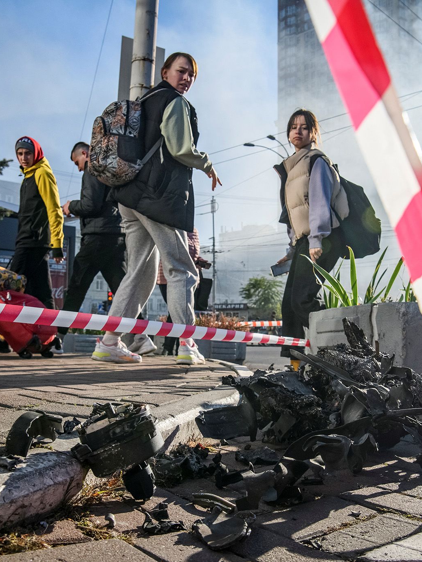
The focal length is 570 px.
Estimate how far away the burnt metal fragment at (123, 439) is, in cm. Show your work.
Endpoints: (73, 447), (163, 446)
Real span ≈ 27.9 cm
Span in pixels = √((163 − 73)² + (447 − 446)²) = 90 px
Distance from the camera = focal length × real span / span in pixels = 570 × 27.9 / 90 = 176.7 cm
